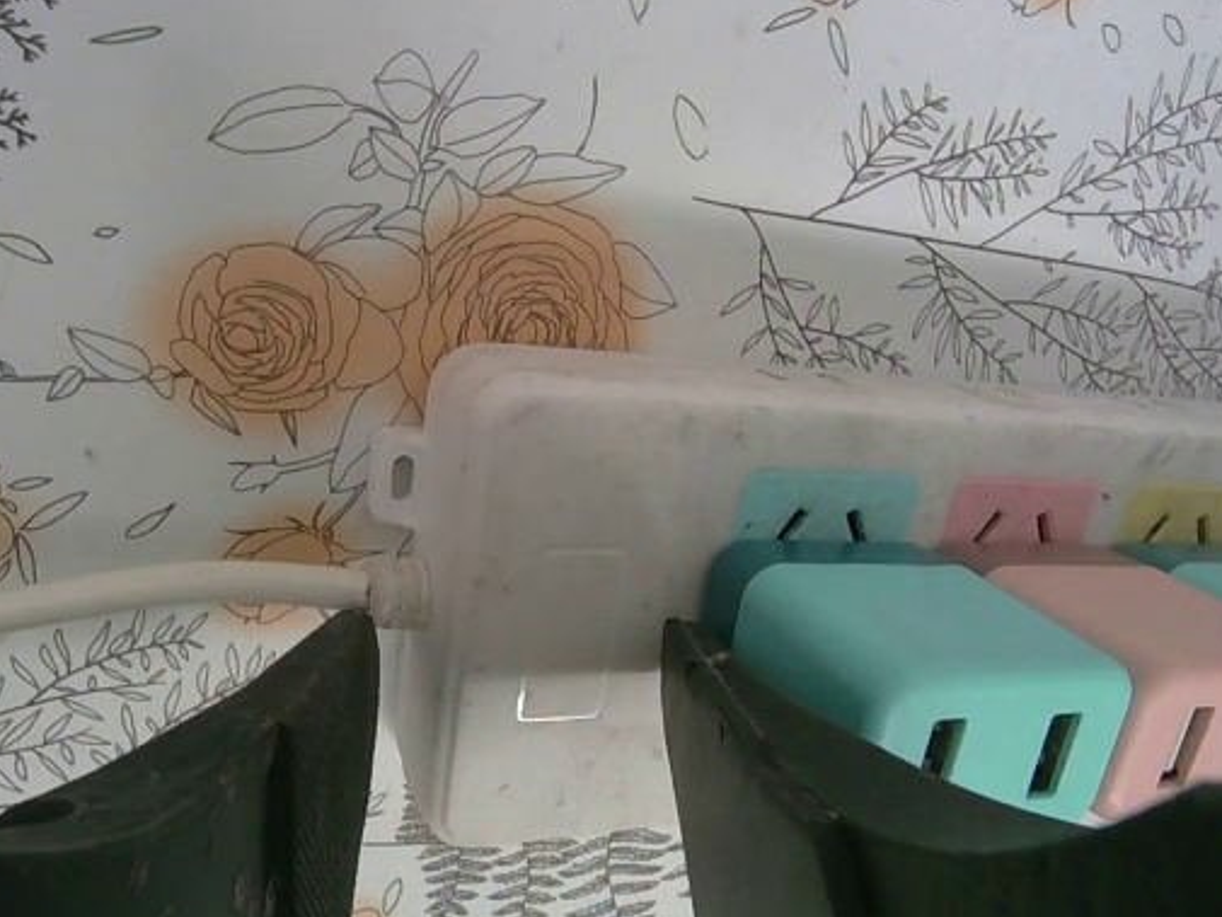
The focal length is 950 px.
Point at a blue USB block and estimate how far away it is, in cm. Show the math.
Location: (913, 656)
Edge pixels: (758, 575), (1111, 752)
Span in the image = sqrt((1111 - 758)^2 + (752 - 575)^2) = 395 px
True span: about 5.0 cm
Distance from the camera = focal length * true span / span in the image = 950 * 5.0 / 395 = 12.0 cm
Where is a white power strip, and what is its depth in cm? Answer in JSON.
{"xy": [569, 487], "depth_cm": 12.9}
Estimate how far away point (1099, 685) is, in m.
0.117
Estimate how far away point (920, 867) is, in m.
0.050
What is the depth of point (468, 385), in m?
0.129
